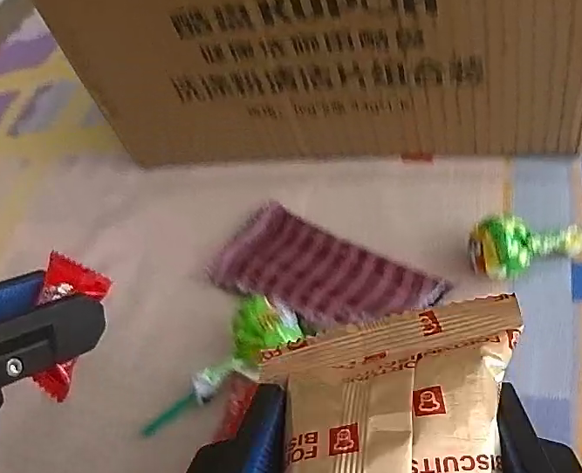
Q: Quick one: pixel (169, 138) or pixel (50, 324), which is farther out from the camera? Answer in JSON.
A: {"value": "pixel (169, 138)"}
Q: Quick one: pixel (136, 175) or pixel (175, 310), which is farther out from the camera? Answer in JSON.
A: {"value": "pixel (136, 175)"}
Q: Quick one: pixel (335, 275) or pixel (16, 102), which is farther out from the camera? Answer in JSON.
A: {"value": "pixel (16, 102)"}
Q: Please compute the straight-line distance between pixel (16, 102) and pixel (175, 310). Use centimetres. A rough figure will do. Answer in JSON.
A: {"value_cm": 30}
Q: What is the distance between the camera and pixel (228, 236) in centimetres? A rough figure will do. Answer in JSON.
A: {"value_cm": 24}
